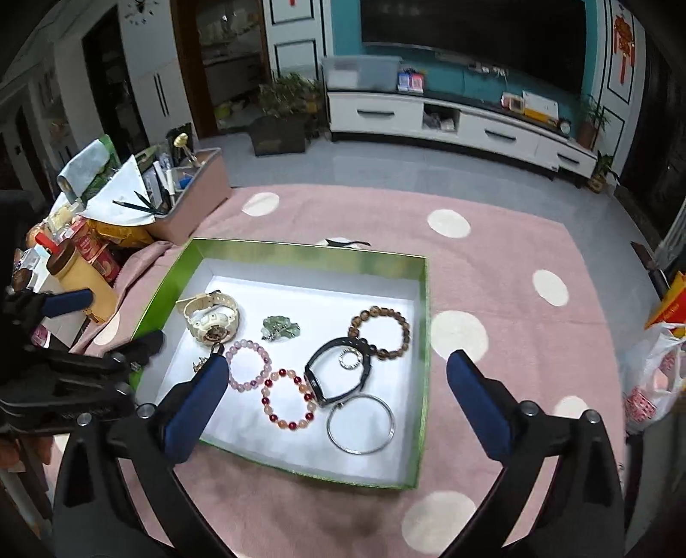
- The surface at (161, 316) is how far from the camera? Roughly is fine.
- The surface at (161, 316) sits about 10 inches away.
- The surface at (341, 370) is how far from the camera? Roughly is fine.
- The surface at (341, 370) sits about 10 inches away.
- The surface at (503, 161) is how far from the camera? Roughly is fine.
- The surface at (503, 161) sits about 57 inches away.
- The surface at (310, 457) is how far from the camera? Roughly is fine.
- The surface at (310, 457) sits about 8 inches away.
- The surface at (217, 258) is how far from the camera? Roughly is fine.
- The surface at (217, 258) sits about 12 inches away.
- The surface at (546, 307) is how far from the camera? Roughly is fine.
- The surface at (546, 307) sits about 11 inches away.
